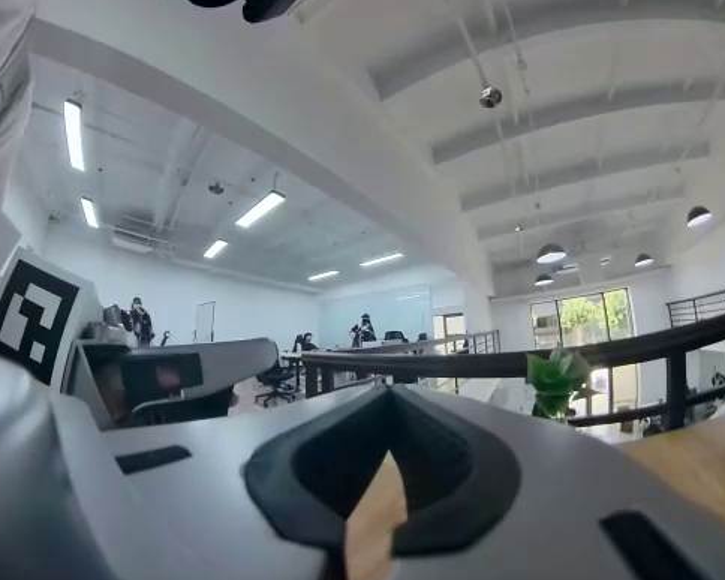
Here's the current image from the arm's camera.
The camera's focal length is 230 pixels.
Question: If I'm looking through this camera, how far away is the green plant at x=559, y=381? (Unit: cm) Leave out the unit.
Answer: 30.8

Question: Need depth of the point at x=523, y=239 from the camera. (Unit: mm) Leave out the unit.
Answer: 4734

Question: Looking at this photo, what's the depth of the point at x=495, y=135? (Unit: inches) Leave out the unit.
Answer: 95.0

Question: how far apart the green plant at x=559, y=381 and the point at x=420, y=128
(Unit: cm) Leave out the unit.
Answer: 326.1

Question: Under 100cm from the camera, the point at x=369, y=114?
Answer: nope

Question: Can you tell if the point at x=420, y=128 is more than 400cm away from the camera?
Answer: nope

